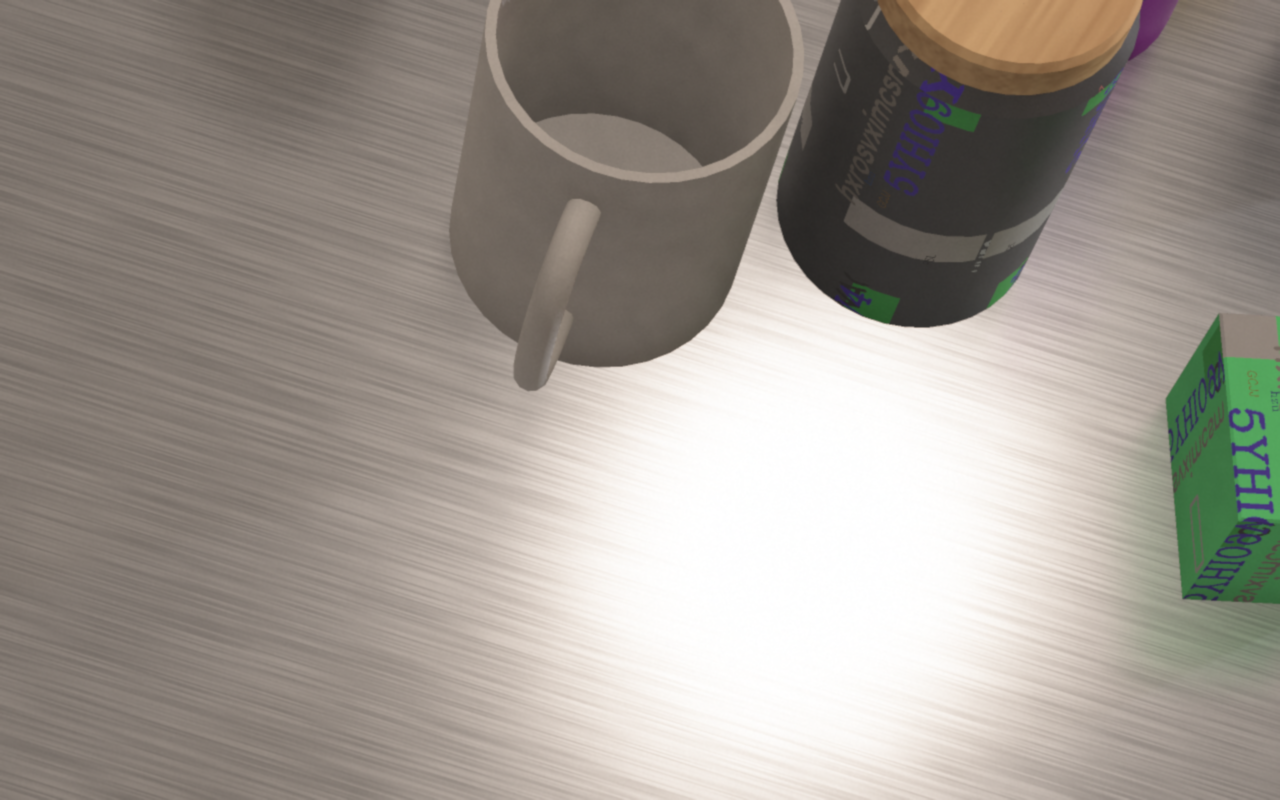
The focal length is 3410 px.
Looking through the camera, the spot at pixel (553,632) is about 98.3 centimeters away.
The mug @ (600,216) lies at roughly 94.2 centimeters from the camera.
Looking through the camera, the spot at pixel (1100,759) is about 98.9 centimeters away.
The spot at pixel (494,224) lies at roughly 98.0 centimeters from the camera.
Measured from the camera, the spot at pixel (811,375) is 103.1 centimeters away.
The distance from the camera to the spot at pixel (862,761) is 97.8 centimeters.
The image puts the spot at pixel (1067,84) at a depth of 92.4 centimeters.
The segment joining the spot at pixel (1067,84) and the mug @ (600,216) has a length of 13.3 centimeters.
